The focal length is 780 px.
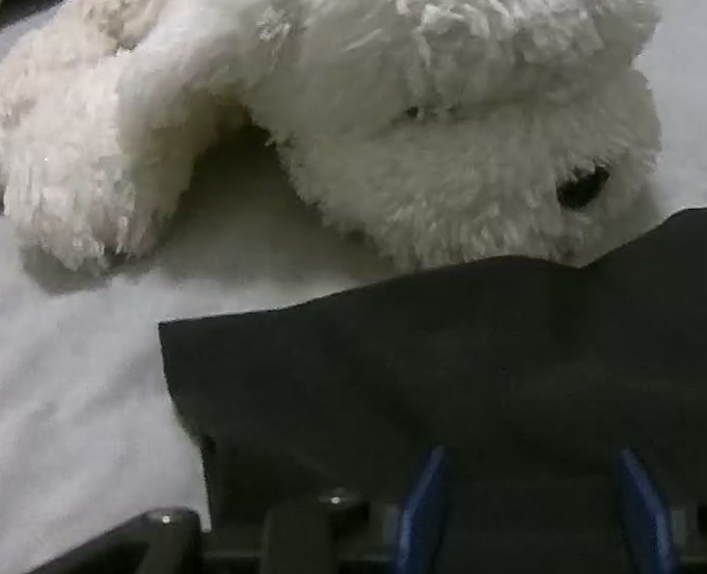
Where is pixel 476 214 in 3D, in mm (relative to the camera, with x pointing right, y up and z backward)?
(32, 19, -200)

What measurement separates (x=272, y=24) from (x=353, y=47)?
2.1 centimetres

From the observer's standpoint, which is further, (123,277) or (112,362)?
(123,277)

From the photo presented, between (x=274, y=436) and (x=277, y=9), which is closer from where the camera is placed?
(x=274, y=436)

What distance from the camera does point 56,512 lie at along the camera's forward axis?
149 millimetres

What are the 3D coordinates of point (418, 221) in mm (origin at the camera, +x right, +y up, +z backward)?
(17, 17, -203)

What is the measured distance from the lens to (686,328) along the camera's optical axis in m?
0.182

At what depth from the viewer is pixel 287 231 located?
0.231 meters

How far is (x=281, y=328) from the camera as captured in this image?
0.616ft

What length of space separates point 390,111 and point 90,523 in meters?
0.122

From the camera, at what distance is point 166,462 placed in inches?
6.25

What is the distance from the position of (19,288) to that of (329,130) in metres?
0.105

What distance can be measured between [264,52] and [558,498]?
0.126 metres

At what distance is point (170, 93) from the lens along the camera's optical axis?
0.653 ft

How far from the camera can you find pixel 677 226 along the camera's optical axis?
0.215 meters

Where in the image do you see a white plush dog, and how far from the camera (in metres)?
(351, 50), 0.182 metres

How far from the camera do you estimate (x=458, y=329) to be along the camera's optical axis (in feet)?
0.607

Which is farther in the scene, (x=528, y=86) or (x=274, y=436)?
(x=528, y=86)
